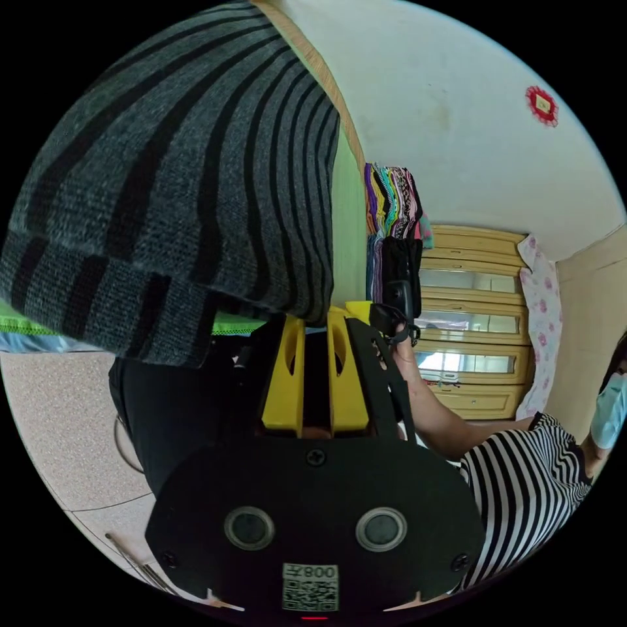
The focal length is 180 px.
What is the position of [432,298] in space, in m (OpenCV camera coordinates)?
(0.964, -0.169, 1.360)

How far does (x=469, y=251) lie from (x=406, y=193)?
95.9cm

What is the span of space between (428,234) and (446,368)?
1.087 metres

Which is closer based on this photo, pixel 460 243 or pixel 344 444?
pixel 344 444

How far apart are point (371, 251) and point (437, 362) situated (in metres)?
1.165

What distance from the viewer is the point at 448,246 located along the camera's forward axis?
125.2 centimetres

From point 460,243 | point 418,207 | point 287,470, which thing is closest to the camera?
point 287,470

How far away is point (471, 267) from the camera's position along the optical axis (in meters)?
1.182

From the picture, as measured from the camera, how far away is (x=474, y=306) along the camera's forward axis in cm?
120.1

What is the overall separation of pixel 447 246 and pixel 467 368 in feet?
3.447

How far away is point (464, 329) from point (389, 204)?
1209 mm

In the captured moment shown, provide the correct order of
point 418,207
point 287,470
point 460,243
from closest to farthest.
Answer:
point 287,470, point 418,207, point 460,243

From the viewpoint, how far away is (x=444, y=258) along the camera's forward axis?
4.186ft

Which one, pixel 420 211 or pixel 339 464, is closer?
pixel 339 464

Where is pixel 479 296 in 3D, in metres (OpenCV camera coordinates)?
(1.357, -0.191, 1.180)

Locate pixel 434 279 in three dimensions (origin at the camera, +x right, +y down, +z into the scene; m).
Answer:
(0.983, -0.330, 1.351)

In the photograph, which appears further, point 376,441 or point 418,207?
point 418,207

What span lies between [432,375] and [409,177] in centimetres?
146.0

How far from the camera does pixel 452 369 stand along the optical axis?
1.283 meters

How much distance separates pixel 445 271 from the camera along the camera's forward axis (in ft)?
4.249

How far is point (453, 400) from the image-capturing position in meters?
1.252

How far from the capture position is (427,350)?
1.384 m

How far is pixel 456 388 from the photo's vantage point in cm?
124.9
